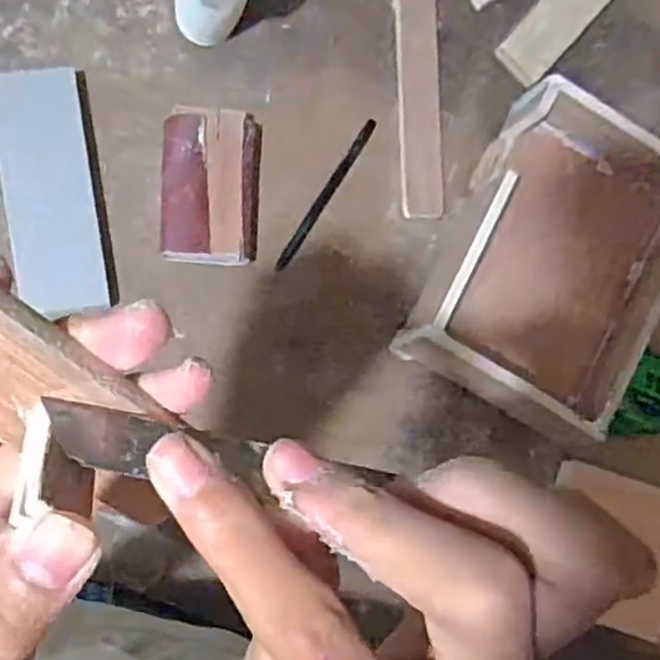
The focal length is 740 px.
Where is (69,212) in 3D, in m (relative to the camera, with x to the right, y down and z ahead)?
(-0.188, -0.083, 0.524)

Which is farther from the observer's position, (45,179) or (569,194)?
(569,194)

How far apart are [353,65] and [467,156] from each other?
4.48 inches

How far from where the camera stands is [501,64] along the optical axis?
2.132 feet

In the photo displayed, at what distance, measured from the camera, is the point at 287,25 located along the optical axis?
604mm

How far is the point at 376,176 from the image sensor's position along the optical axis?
61.1 centimetres

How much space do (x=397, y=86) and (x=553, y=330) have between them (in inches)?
8.81

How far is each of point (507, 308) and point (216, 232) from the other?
0.718 ft

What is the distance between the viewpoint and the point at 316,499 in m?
0.156

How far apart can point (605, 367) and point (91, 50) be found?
1.432ft

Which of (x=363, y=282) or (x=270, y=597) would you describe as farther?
(x=363, y=282)

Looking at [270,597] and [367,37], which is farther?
[367,37]

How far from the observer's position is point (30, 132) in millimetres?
516

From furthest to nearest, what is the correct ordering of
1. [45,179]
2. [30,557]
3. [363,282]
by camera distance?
[363,282], [45,179], [30,557]

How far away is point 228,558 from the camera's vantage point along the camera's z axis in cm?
14.6

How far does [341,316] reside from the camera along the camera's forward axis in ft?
1.910

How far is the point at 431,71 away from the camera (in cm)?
63.4

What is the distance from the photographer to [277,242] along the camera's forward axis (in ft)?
1.904

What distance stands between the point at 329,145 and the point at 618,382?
27.4 cm

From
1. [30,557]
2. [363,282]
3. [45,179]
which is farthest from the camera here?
[363,282]

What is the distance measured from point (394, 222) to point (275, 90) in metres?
0.135

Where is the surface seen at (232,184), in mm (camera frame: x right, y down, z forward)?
(-74, -102, 552)

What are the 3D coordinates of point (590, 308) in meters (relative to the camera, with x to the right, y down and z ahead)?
(0.185, -0.011, 0.587)
